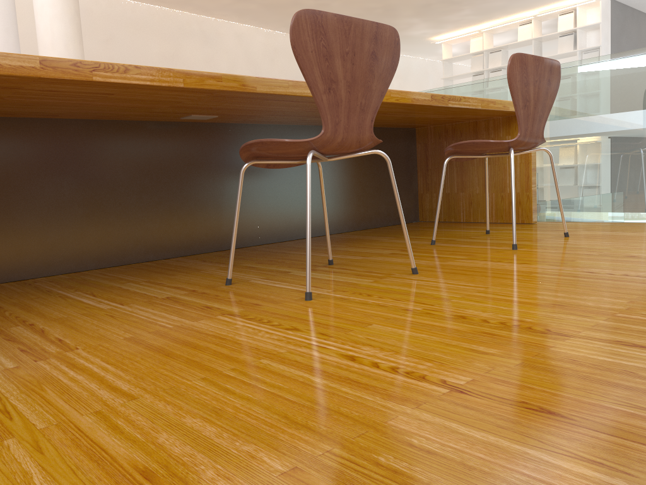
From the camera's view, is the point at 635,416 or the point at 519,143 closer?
the point at 635,416

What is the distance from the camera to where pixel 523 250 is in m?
1.97

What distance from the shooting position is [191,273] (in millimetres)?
1889

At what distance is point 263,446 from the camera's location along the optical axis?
0.62 meters

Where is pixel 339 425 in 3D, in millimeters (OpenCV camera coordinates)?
(20, 215, 659)

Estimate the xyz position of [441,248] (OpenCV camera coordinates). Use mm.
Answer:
(453, 23, 2141)

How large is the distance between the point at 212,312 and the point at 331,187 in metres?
1.70

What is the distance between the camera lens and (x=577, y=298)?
1.22 metres

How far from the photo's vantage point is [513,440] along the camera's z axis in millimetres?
598

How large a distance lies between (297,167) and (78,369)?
1.92 meters

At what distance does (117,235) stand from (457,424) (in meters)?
1.80

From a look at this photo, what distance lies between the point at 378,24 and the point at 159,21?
24.7ft

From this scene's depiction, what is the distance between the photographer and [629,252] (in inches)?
70.1

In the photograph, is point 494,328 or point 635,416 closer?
point 635,416

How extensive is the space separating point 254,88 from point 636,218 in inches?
77.2

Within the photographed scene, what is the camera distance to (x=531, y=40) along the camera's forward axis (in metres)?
9.10

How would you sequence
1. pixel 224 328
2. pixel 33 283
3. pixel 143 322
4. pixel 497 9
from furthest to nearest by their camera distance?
pixel 497 9
pixel 33 283
pixel 143 322
pixel 224 328

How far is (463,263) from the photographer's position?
176 centimetres

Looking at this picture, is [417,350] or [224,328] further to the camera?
[224,328]

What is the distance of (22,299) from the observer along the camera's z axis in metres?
1.59

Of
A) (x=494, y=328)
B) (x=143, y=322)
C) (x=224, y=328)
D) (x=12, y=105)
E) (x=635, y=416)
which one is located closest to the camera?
(x=635, y=416)

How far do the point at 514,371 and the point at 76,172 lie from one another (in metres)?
1.77

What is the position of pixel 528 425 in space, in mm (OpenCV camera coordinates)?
(232, 206, 631)
